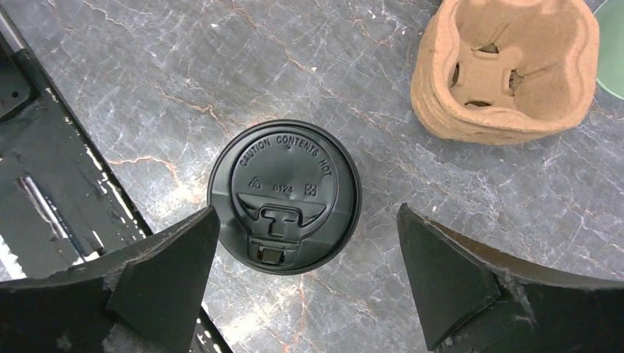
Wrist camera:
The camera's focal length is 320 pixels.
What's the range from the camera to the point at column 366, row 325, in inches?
Approx. 11 inches.
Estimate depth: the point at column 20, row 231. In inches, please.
Approx. 12 inches.
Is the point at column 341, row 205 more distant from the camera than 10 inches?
No.
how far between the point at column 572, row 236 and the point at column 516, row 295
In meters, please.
Approx. 0.29 meters.
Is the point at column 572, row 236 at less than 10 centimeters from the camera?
No.
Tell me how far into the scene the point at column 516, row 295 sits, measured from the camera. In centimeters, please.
Approx. 6 centimeters.
